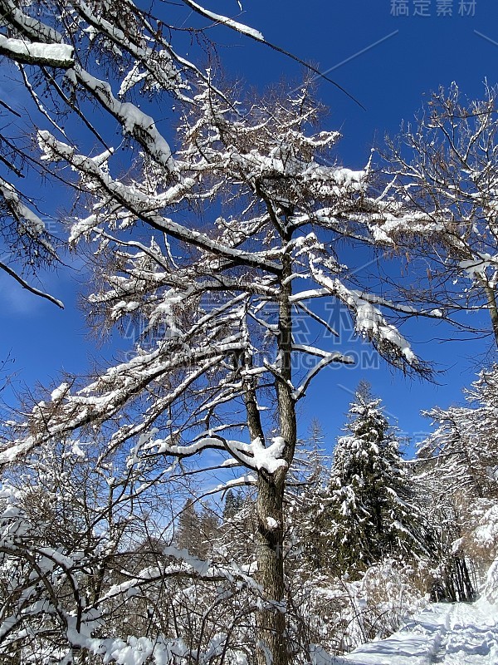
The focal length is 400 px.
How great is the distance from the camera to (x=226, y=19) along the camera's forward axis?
202cm

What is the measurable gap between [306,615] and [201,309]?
4.39m

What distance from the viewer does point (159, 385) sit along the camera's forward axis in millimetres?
5484

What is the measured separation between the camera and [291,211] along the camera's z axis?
6773 mm

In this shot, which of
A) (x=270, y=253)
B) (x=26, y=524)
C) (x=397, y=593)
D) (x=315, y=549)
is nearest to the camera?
(x=26, y=524)

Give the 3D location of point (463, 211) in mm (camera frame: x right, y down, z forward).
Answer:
(2445, -1376, 4613)

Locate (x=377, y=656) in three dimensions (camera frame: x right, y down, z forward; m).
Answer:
(1.70, 4.28, 5.36)

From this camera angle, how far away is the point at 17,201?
9.02 feet

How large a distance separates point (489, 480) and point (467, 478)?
30.2ft

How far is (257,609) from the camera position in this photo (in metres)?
3.08

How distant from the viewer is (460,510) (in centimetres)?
2077

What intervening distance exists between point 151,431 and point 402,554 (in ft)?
53.8

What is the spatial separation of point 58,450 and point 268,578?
2.89m

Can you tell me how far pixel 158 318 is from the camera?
16.5ft

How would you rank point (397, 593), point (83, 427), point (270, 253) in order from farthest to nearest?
point (397, 593) > point (270, 253) > point (83, 427)

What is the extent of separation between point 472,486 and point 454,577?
5236 millimetres

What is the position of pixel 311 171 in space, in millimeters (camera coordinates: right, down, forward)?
(832, -2131, 5371)

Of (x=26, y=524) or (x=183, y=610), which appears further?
(x=183, y=610)

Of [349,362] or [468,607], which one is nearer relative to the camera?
[349,362]

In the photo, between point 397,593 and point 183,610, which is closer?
point 183,610

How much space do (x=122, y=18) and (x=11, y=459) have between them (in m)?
4.19

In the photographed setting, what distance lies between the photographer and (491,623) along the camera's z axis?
9500mm

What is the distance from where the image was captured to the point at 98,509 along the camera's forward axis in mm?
3336
